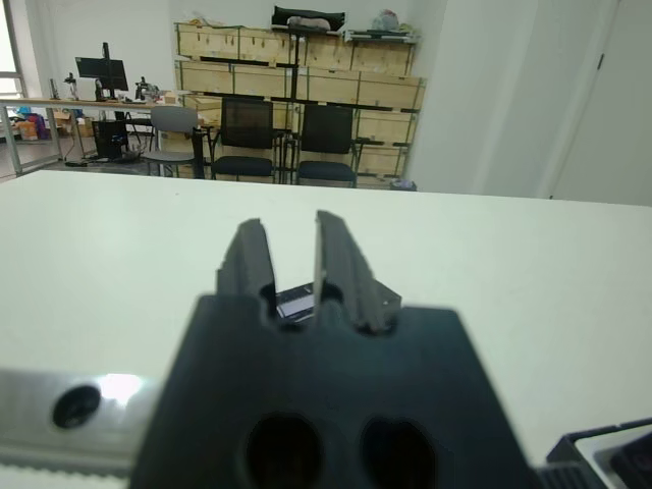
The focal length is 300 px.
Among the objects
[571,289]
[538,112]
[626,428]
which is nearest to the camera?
[626,428]

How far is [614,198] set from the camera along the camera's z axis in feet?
5.313

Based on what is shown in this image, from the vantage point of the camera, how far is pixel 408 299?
0.917 feet

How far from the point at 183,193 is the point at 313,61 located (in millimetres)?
2508

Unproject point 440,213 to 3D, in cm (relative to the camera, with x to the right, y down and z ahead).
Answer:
(21.9, -5.6, 50.8)

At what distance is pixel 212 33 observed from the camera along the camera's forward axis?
245.6 centimetres

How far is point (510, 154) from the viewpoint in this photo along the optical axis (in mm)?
2209

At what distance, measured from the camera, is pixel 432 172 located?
255.2 centimetres

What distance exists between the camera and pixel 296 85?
254.2 centimetres

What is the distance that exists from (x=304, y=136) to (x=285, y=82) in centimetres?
55.8

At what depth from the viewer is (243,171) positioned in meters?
2.349

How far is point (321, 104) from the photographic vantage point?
2597 mm

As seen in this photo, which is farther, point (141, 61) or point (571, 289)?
point (141, 61)

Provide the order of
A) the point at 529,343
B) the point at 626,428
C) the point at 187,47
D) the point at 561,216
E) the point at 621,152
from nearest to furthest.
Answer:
the point at 626,428 → the point at 529,343 → the point at 561,216 → the point at 621,152 → the point at 187,47

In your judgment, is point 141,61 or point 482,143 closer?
point 482,143

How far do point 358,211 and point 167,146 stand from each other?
8.149ft

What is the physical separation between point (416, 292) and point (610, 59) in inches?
97.60

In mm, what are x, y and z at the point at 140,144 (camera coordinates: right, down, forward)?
(-1800, -1079, 3157)

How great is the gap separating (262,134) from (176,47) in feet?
3.418

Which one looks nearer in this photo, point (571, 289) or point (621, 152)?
point (571, 289)

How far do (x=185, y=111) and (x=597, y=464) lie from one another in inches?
105.30

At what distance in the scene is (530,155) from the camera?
7.039 feet

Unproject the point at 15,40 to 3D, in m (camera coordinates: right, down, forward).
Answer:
(-2.791, -1.952, 2.669)
